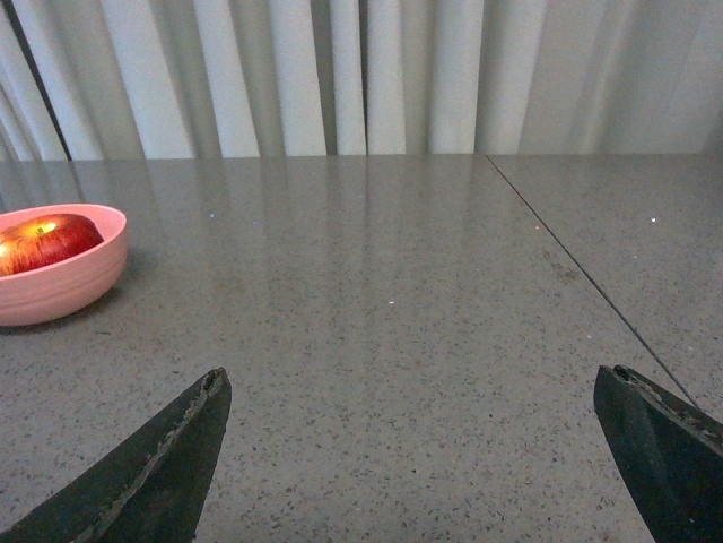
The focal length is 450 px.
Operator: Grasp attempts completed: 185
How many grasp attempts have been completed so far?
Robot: 185 grasp attempts
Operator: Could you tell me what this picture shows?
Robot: A red apple sits in a pink bowl at the left of a speckled grey surface, with pale vertical folds or panels behind it and dark gripper fingers at the lower corners.
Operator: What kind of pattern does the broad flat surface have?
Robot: It is finely speckled with small light and dark flecks.
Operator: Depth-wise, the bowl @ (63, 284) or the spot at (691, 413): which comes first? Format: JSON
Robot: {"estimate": "spot at (691, 413)"}
